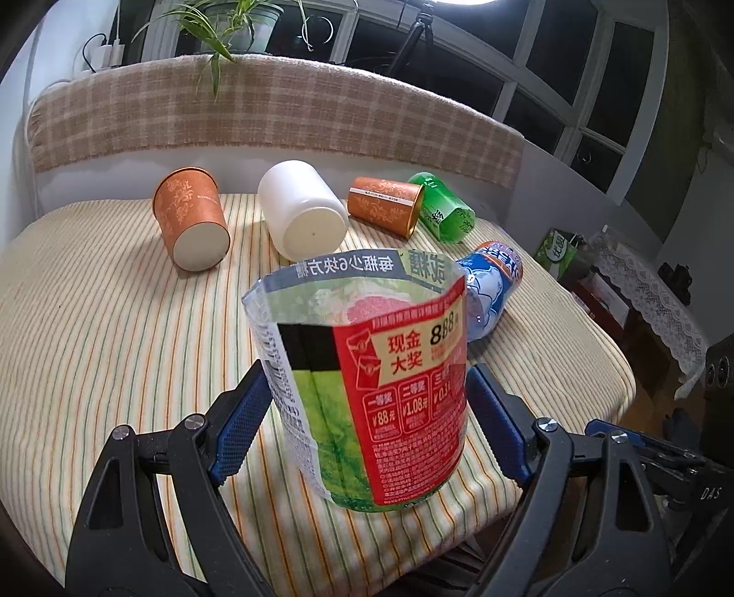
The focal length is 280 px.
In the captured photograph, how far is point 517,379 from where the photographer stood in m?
0.213

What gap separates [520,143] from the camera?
0.456 m

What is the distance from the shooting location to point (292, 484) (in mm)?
116

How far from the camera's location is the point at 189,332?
165 mm

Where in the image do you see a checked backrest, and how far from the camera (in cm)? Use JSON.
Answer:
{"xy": [275, 120], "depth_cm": 31.7}

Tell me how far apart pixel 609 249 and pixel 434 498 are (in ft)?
3.729

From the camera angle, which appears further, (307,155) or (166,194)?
(307,155)

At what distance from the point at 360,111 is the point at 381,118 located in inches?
1.37

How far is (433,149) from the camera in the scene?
1.401 feet

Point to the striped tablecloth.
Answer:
(115, 331)

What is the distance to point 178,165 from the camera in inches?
11.92

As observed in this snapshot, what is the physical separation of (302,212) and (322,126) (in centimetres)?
21.5

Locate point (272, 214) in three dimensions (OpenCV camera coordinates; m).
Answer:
(-0.085, -0.067, 0.234)

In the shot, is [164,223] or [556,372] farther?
[556,372]

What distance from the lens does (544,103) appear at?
1.126m

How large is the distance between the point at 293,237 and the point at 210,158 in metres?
0.231

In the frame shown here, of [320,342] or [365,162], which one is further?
[365,162]

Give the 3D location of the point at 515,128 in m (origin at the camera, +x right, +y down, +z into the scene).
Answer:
(0.831, -0.911, 1.242)

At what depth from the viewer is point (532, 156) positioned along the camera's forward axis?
1.620 feet
